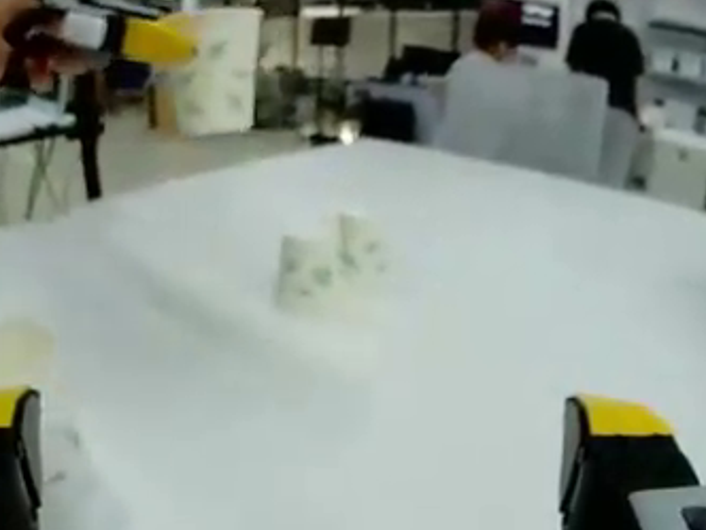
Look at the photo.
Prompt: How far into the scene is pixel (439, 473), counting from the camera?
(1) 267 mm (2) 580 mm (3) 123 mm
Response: 1

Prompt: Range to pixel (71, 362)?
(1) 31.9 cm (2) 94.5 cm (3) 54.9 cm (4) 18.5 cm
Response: 1

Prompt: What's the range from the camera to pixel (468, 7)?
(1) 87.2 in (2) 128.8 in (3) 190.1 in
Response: 3

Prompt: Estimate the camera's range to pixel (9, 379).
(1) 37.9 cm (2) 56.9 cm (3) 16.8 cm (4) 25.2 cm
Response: 3

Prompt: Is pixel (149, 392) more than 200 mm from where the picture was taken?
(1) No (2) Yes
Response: 2

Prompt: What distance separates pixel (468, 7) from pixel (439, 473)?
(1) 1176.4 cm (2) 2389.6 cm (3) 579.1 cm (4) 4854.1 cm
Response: 3

